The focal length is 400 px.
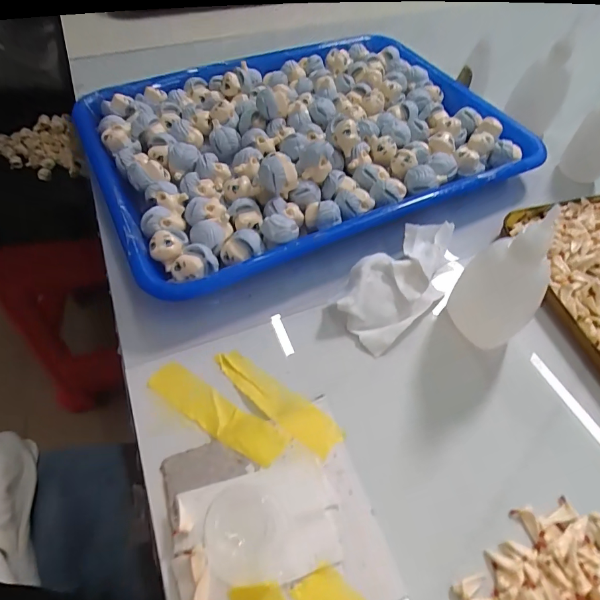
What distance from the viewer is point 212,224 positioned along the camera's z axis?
0.857 ft

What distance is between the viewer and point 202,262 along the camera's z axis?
245 millimetres

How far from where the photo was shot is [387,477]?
0.666ft

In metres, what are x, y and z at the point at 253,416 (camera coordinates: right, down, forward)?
(-0.025, 0.062, 0.216)

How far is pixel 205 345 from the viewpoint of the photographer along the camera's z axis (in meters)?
0.247

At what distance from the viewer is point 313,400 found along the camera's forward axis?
0.222 metres

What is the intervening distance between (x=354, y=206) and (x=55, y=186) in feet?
2.199

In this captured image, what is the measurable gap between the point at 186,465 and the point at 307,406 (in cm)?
6.8

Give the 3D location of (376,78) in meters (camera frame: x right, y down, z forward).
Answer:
(0.071, -0.205, 0.373)

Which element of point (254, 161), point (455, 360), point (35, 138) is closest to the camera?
point (455, 360)

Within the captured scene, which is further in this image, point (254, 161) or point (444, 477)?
point (254, 161)

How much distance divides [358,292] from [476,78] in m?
0.283

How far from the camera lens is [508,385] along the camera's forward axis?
23.1cm

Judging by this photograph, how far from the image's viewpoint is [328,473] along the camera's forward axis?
7.86 inches

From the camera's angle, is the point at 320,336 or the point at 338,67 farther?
the point at 338,67

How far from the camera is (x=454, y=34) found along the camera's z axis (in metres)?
0.698

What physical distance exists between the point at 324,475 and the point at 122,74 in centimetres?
55.6

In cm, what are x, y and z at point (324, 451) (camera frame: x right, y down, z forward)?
(1.3, 7.7, 20.5)

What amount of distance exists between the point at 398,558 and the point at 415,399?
0.079m

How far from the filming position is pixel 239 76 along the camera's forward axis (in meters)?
0.350

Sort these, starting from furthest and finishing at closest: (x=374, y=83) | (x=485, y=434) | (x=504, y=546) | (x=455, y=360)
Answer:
(x=374, y=83)
(x=455, y=360)
(x=485, y=434)
(x=504, y=546)

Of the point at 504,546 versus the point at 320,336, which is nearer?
the point at 504,546

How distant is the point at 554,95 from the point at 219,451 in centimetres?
40.4
